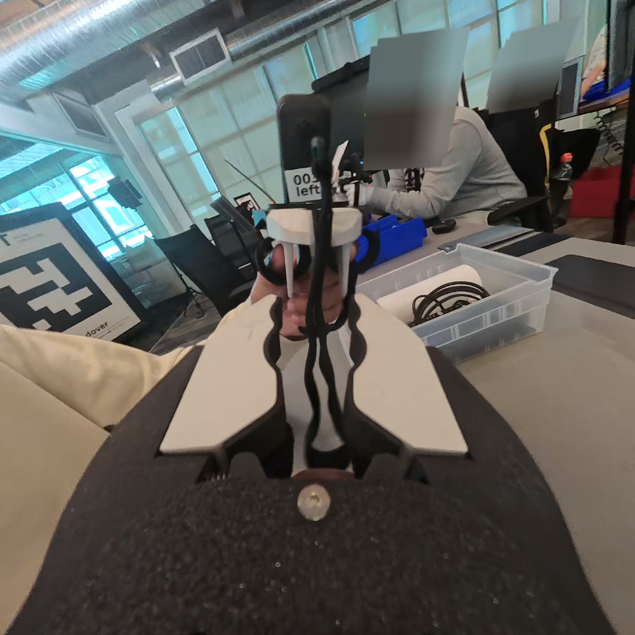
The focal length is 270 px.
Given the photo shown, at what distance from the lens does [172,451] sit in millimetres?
61

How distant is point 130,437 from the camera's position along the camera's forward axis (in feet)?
0.209

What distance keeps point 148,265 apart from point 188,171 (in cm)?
177.5

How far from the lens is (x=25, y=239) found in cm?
50.0

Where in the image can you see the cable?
[311, 361]

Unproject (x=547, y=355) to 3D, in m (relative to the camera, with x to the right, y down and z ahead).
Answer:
(0.314, 0.052, 0.363)

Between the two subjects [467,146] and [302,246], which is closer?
[302,246]

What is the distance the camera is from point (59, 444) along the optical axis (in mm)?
328

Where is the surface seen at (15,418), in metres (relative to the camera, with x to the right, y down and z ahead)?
(-0.346, 0.116, 0.305)

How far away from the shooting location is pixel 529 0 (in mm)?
4147

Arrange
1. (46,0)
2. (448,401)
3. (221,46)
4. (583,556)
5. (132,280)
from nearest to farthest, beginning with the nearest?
1. (448,401)
2. (583,556)
3. (46,0)
4. (221,46)
5. (132,280)

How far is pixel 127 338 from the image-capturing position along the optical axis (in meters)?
0.632

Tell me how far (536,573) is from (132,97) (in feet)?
19.138

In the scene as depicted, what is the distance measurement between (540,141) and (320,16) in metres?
4.026

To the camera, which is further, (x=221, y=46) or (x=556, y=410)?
(x=221, y=46)

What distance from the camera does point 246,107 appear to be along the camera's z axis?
14.270 ft

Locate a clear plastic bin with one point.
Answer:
[515, 309]

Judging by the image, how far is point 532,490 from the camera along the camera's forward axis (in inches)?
2.16

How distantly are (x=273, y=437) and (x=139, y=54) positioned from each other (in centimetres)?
538.0
